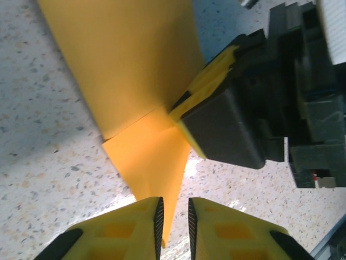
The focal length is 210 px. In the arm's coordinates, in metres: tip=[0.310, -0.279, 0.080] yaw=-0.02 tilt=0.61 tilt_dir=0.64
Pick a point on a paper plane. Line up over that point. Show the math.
Paper plane: at (130, 70)
Where the gripper would land: (130, 167)
Gap right in the image ≈ 0.001 m
Gap up in the image ≈ 0.069 m
Image right, in the arm's axes = (cos(yaw), sin(yaw)) = (cos(-0.02), sin(-0.02)) = (1.000, -0.020)
Image up, in the arm's axes = (-sin(yaw), cos(yaw)) = (0.020, 1.000)
Move = gap right × image right + gap up × image up = 0.001 × (1.000, -0.020) + 0.069 × (0.020, 1.000) = (0.002, 0.069) m
New position = tip + move = (0.310, -0.279) + (0.002, 0.069) = (0.312, -0.210) m
Length of the move = √(0.002² + 0.069²) = 0.069 m
Lined up to begin with (within 0.02 m)? 0.069 ≥ 0.02, so no
